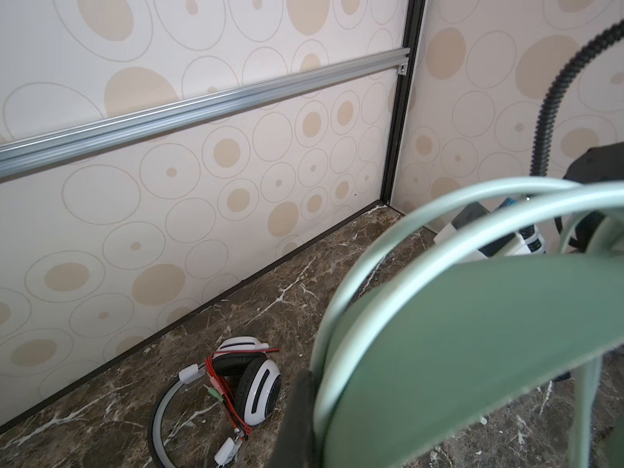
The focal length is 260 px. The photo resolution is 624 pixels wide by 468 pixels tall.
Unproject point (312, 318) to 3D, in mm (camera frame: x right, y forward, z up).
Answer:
(2, 624, -189)

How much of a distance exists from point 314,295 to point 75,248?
1.578 feet

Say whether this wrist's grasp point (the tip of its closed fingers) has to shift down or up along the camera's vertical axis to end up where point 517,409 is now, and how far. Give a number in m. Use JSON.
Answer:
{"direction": "down", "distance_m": 0.251}

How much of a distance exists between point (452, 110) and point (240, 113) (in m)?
0.551

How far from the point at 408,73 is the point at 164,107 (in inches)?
24.73

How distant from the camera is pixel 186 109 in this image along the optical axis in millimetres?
438

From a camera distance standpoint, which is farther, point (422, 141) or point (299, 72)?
point (422, 141)

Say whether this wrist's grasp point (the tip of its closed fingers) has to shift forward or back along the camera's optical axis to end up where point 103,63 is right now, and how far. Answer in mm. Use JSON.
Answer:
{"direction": "forward", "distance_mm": 284}

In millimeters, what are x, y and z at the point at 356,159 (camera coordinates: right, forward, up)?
(139, 811, 217)

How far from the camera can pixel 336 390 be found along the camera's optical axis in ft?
0.218

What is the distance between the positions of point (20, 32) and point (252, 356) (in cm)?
52.1

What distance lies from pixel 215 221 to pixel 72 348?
1.195 ft

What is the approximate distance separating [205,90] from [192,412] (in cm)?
55.5

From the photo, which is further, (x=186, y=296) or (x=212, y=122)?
(x=186, y=296)

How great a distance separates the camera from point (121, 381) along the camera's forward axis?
550 mm

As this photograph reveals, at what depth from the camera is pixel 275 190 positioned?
682 mm

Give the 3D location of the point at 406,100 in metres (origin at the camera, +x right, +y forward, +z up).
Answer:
(0.282, 0.769, 0.371)

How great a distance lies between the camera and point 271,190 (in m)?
0.673

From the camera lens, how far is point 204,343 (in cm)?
59.8

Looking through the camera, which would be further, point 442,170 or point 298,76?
point 442,170

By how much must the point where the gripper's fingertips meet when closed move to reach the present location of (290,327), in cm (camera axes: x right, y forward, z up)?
(-5.2, 52.1, -15.2)

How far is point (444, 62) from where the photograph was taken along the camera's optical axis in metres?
0.659

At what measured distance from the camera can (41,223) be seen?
1.386 feet

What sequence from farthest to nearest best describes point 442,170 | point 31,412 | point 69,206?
point 442,170 → point 31,412 → point 69,206

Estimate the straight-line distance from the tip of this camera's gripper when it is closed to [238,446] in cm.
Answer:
45.8

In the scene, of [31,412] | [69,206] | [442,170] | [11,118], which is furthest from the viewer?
[442,170]

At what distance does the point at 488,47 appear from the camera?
0.575m
